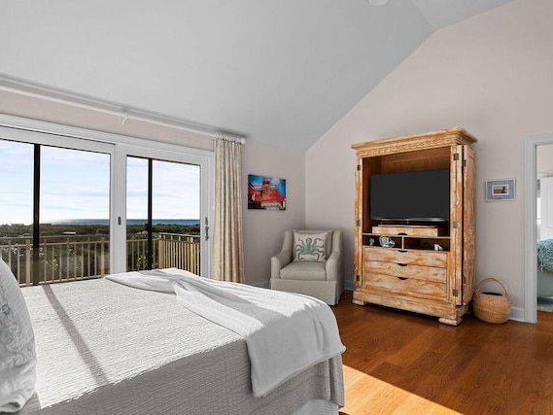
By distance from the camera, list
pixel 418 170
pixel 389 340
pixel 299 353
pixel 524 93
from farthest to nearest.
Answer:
pixel 418 170
pixel 524 93
pixel 389 340
pixel 299 353

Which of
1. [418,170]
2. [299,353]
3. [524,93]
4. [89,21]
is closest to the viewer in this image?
[299,353]

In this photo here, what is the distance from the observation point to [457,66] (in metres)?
4.00

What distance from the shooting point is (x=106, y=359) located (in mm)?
1134

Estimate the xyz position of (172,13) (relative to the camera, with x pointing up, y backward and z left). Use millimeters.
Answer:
(1552, -2717, 827)

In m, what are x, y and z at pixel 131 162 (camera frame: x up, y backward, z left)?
(0.48, -3.68, 1.56)

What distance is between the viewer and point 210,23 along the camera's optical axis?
293 centimetres

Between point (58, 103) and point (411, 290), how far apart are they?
13.1 feet

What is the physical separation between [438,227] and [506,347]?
136cm

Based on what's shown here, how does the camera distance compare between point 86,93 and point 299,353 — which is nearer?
point 299,353

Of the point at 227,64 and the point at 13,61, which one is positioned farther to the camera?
the point at 227,64

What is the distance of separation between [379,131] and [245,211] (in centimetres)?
216

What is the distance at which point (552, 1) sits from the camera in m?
3.38

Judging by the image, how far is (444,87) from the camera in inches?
161

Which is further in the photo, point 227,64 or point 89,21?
point 227,64

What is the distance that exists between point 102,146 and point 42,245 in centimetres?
108

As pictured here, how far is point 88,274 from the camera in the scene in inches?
134

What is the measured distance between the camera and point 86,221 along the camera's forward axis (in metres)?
3.37

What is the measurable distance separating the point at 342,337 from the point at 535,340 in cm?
171

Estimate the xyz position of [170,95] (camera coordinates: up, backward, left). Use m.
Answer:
(1.15, -3.50, 1.09)

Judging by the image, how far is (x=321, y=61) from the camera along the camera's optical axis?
12.8 feet

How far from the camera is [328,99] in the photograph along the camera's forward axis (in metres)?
4.57

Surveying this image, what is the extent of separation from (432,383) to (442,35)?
3.93m
